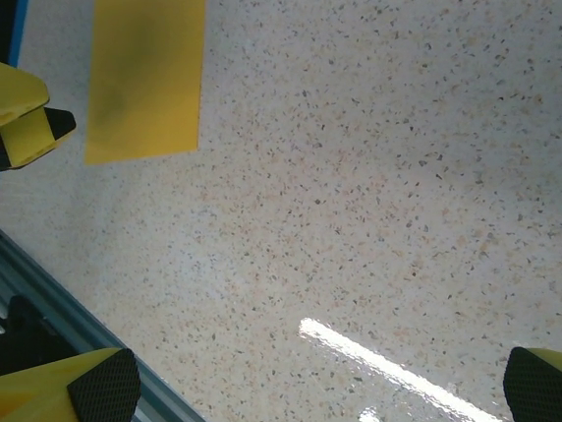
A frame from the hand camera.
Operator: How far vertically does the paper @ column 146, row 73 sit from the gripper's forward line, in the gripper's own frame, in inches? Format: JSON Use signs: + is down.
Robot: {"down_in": -1.6}
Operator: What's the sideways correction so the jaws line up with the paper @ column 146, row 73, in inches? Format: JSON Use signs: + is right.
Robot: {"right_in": -6.4}
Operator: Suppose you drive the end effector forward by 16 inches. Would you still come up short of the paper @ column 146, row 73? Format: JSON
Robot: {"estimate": false}
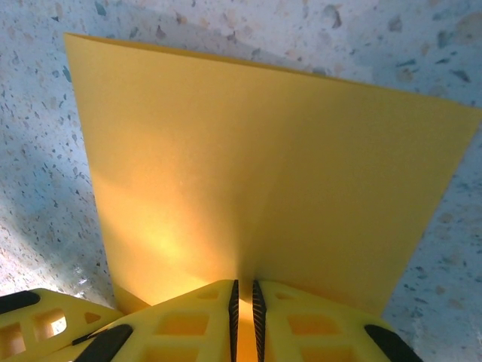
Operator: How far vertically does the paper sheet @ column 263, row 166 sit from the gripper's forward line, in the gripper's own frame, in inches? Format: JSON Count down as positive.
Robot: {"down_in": -1.7}
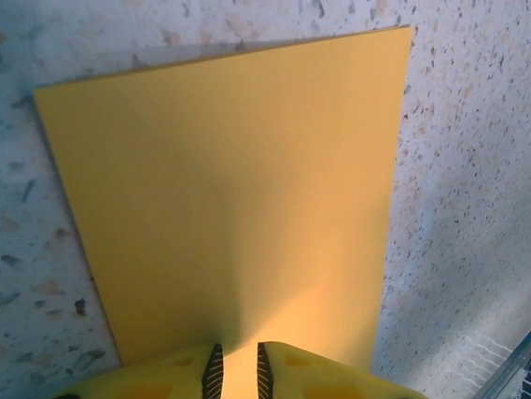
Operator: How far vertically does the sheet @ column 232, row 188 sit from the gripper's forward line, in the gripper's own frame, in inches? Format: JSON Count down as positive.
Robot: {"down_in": -1.7}
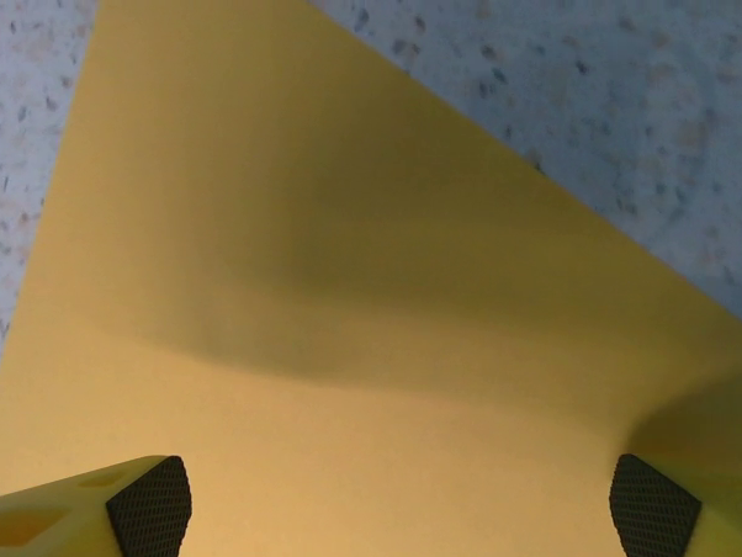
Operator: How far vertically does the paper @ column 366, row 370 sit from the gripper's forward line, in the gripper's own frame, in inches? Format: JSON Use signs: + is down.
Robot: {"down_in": -0.5}
